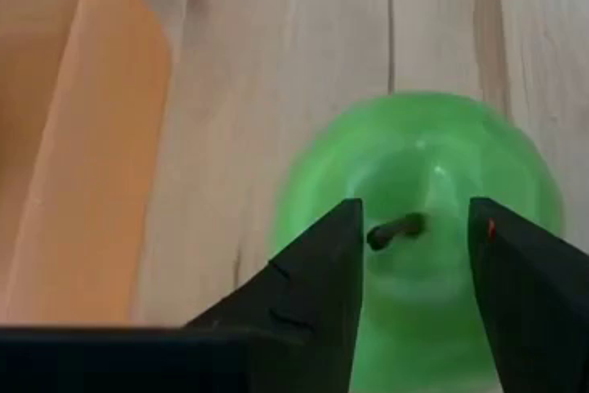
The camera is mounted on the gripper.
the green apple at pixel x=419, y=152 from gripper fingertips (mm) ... 17
